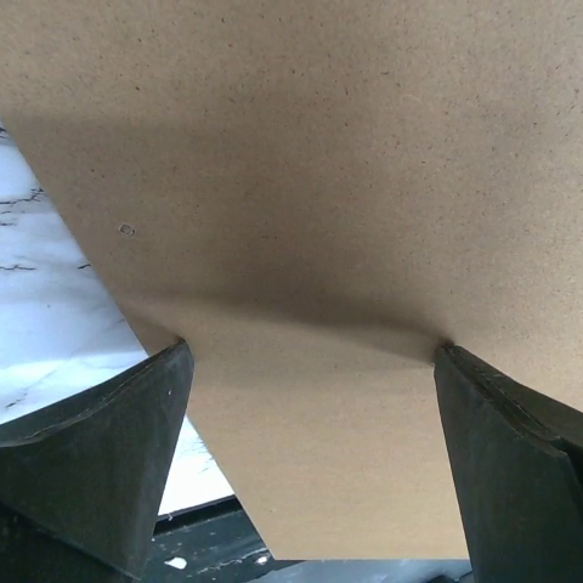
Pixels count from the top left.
The estimated depth of the brown backing board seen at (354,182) from the camera is 0.107 m.
To center on the brown backing board, the arm must translate right.
